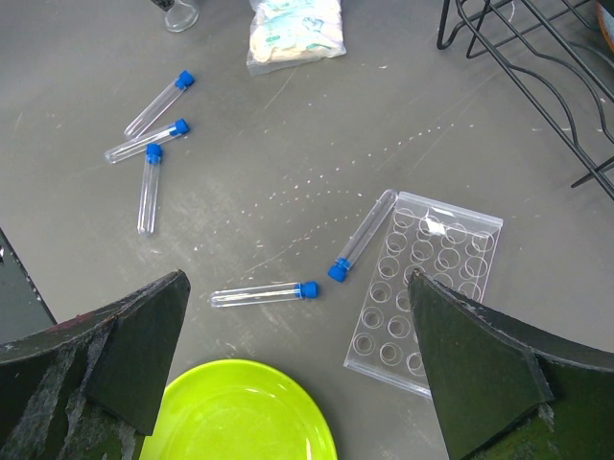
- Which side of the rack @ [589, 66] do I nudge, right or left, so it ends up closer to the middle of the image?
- Right.
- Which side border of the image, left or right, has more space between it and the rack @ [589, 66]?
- Left.
